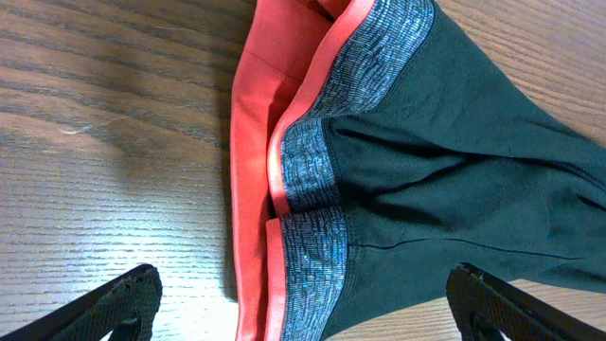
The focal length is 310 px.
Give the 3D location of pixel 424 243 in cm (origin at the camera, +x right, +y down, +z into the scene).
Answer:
(8.4, 5.1, 21.7)

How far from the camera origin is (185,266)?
0.178m

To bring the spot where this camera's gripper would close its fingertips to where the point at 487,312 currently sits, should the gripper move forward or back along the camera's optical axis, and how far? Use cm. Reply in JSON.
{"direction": "back", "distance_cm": 1.9}

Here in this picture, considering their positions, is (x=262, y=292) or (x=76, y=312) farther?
(x=262, y=292)

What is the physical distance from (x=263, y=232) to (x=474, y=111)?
0.182 metres

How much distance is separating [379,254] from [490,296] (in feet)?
0.382

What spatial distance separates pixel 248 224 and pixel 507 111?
224mm

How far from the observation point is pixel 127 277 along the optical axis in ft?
0.264

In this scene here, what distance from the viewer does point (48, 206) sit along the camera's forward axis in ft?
0.493

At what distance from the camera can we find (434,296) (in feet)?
0.807

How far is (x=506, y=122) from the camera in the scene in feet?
0.811

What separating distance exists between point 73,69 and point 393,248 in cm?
20.3

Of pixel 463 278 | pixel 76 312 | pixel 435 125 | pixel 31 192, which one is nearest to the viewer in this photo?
pixel 76 312

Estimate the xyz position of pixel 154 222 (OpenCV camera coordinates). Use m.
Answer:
(-0.083, 0.028, 0.169)

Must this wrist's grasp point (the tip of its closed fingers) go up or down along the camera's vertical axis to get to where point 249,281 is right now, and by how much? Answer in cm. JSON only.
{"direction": "down", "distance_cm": 2.5}

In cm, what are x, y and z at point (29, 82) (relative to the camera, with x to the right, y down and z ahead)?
(-12.9, -4.1, 14.2)

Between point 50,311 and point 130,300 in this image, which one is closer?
point 130,300

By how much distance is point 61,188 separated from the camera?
0.151 meters

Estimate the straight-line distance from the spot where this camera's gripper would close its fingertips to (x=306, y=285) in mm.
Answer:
67

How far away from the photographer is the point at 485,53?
0.802 feet

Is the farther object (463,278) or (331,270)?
(331,270)

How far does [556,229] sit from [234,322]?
0.946 feet

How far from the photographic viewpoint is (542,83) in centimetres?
27.5

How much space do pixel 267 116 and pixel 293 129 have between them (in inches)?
0.60

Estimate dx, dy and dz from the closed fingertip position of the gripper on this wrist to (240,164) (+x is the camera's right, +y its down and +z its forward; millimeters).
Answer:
(-32, -37, 63)

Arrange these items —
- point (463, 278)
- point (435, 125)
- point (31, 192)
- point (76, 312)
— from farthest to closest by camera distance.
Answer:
point (435, 125), point (31, 192), point (463, 278), point (76, 312)

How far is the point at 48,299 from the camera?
0.508 ft
